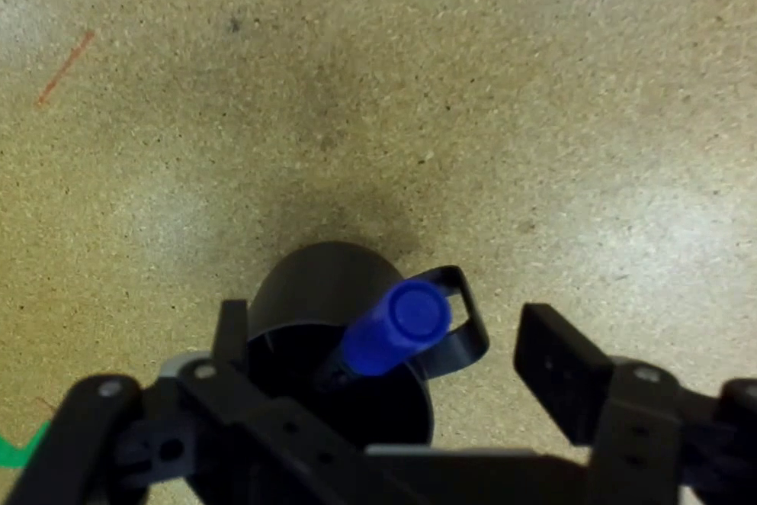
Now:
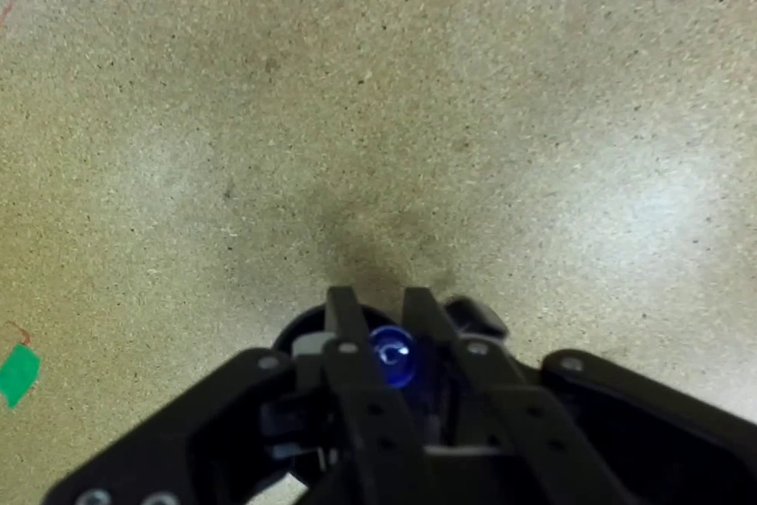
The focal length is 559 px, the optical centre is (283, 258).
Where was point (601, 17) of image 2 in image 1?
[679, 100]
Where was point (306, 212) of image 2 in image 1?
hidden
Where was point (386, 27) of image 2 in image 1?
[450, 107]
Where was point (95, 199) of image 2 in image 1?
[135, 275]
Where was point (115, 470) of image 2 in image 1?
on the gripper
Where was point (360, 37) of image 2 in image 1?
[422, 118]
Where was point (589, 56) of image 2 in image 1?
[666, 139]
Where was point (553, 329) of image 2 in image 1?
hidden
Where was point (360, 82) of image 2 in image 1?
[421, 162]
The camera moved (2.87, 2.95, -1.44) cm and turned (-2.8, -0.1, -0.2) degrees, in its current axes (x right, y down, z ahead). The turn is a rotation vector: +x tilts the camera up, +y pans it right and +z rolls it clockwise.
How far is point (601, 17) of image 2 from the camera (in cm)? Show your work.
Match in image 1: (679, 100)
Lens distortion: small
With the camera's turn undone = (679, 100) rotated by (2.8, 0.1, 0.2) degrees = (687, 71)
Disparity in x = 687 − 601 = 86 px
Pixels from centre = 687 − 283 = 404 px
Depth = (focal length × move right − pixels from centre × move ahead) / disparity = (559 × 2.87 − 404 × (-1.44)) / 86 = (1604.33 − (-581.76)) / 86 = 2186.09 / 86 = 25.4 cm
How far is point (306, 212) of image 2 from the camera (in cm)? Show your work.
Match in image 1: hidden, so can't triangulate
Depth by eye ≈ 31.6 cm
